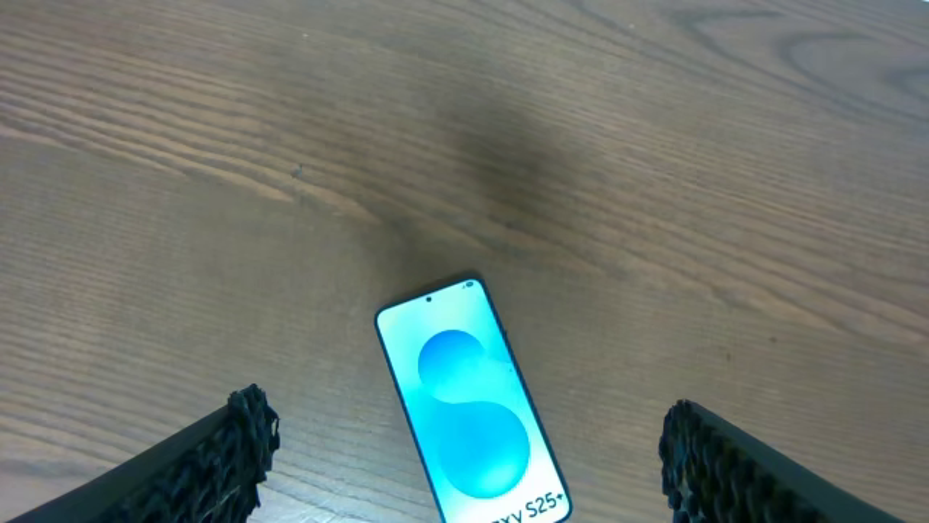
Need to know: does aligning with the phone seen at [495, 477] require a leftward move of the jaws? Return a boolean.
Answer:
false
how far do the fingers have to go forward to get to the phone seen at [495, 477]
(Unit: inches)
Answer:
about 4.8 in
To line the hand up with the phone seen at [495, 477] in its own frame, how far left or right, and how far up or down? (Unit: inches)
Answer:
right 0.7 in, down 6.5 in
